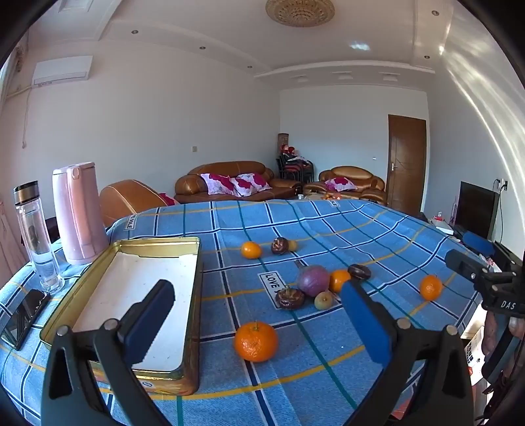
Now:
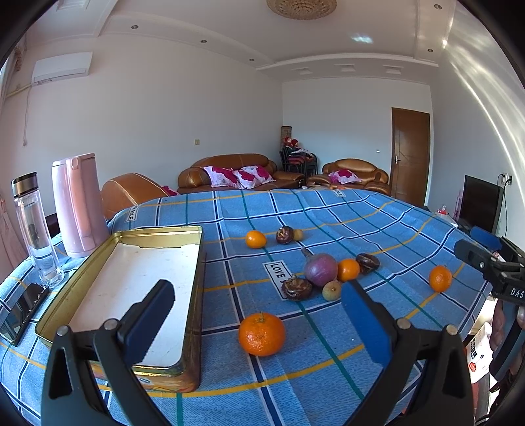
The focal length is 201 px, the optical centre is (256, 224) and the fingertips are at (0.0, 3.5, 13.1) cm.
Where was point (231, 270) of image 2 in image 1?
[227, 280]
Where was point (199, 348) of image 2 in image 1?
[197, 354]
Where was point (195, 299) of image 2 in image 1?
[194, 307]
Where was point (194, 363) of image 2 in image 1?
[193, 368]
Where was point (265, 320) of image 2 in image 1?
[259, 329]
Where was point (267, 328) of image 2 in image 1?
[261, 336]
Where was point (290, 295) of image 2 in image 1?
[283, 304]
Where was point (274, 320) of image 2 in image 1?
[268, 329]
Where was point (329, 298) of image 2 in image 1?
[321, 307]
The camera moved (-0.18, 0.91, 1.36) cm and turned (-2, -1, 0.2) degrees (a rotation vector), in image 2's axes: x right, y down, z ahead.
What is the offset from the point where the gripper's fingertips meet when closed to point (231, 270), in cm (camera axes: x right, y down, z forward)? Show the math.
Same point in image 1: (227, 280)
Lens distortion: small
Without the rotation = (227, 280) rotated by (2, 1, -0.2) degrees = (231, 272)
Shift in y = 272 − 270 = 2 px, too small to triangulate
Depth by eye ≈ 32.1 cm
Right of the camera ≈ -4.2 cm
Down from the camera ≈ 7.6 cm
From the fingertips = (right, down, depth) − fingertips = (-4.2, 7.6, 32.1) − (0.0, 3.5, 13.1) = (-4.2, 4.1, 19.0) cm
Would the fingertips close on that exact spot? no
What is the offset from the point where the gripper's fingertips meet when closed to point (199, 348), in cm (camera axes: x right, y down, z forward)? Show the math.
Same point in image 1: (197, 354)
Lens distortion: too large to triangulate
Depth by eye ≈ 16.9 cm
Right of the camera ≈ -5.8 cm
Down from the camera ≈ 12.6 cm
From the fingertips = (right, down, depth) − fingertips = (-5.8, 12.6, 16.9) − (0.0, 3.5, 13.1) = (-5.8, 9.1, 3.8) cm
Would the fingertips close on that exact spot? no
